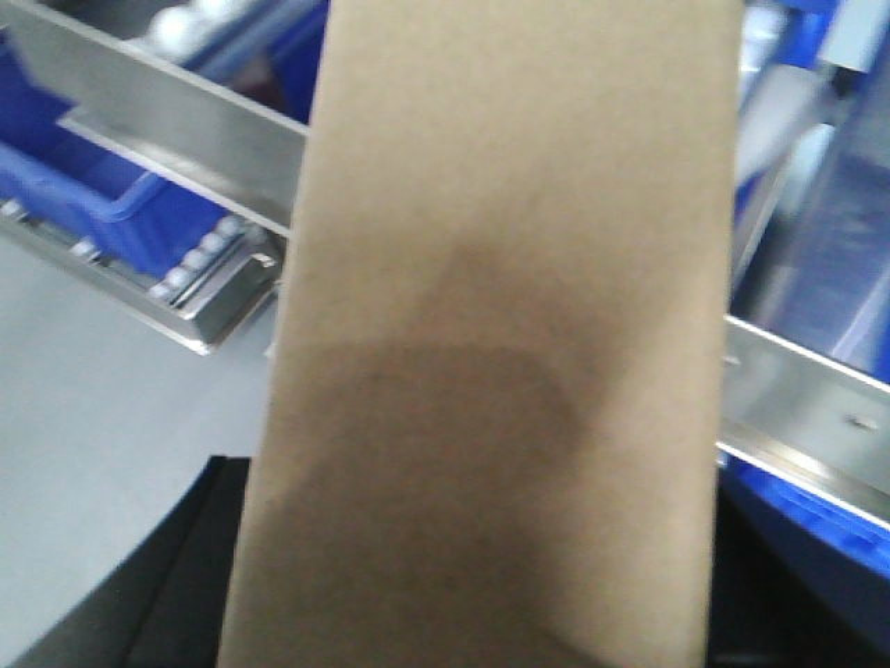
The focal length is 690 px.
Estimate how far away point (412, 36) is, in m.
0.09
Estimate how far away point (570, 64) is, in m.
0.09
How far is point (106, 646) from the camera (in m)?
0.07
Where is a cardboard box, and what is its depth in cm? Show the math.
Position in the image: (515, 277)
Endpoints: (281, 322), (722, 348)
Span in the image = √((722 − 281)² + (348 − 322)²) = 442 px
Physical span ≈ 5.3 cm
Depth = focal length × physical span / span in the image = 690 × 5.3 / 442 = 8.3 cm
